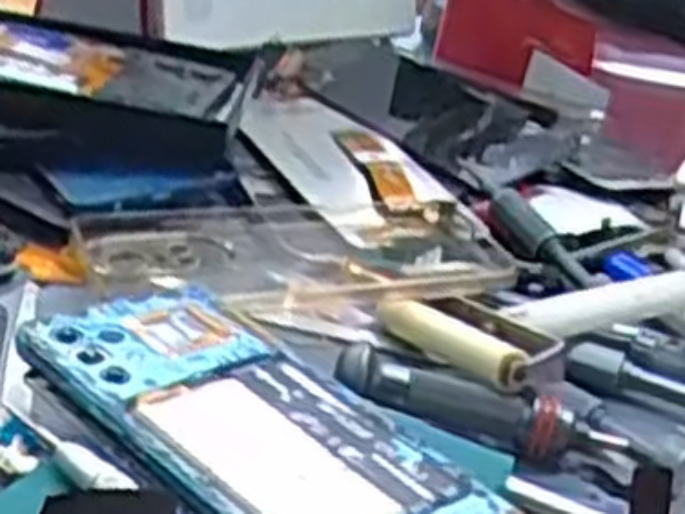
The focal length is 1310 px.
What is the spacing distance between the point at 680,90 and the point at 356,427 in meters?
0.403

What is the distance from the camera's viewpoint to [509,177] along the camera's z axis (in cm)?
64.4

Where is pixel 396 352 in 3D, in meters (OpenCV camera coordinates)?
(0.020, 0.036, 0.493)

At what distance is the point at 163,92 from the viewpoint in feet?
1.924

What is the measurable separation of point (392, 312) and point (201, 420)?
14.3cm

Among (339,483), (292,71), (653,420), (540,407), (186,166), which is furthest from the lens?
(292,71)

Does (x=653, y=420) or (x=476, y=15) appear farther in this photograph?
(x=476, y=15)

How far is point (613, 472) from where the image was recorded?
1.447 feet

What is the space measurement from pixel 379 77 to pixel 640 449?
375mm

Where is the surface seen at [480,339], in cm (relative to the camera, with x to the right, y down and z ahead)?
(4.8, 2.9, 45.5)

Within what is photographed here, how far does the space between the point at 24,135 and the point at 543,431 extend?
10.11 inches

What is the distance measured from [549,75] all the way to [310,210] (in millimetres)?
259

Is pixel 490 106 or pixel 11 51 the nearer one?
pixel 11 51

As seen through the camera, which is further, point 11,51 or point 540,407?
point 11,51

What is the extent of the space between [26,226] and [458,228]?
18.1cm

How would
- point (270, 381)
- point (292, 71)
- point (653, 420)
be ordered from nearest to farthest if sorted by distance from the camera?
1. point (270, 381)
2. point (653, 420)
3. point (292, 71)

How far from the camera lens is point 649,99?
73.2cm

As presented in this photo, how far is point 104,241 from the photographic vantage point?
0.512m

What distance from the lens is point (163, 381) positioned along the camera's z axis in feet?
1.275

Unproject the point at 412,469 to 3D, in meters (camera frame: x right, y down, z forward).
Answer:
(0.020, 0.060, 0.366)

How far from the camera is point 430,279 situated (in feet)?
1.654

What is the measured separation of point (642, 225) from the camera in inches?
25.46

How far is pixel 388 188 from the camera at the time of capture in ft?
1.922
